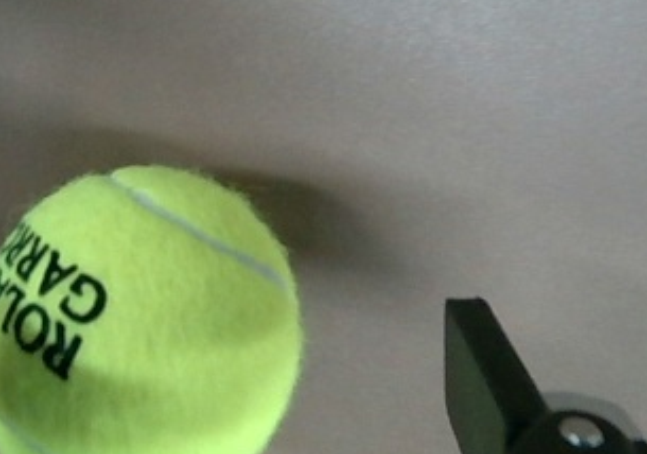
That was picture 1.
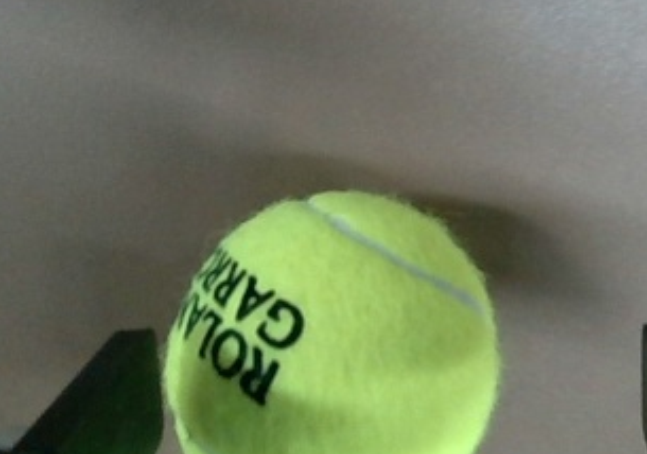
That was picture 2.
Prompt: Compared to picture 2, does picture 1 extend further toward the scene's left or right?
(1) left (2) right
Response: (2)

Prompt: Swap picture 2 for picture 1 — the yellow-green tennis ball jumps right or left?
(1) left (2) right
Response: (1)

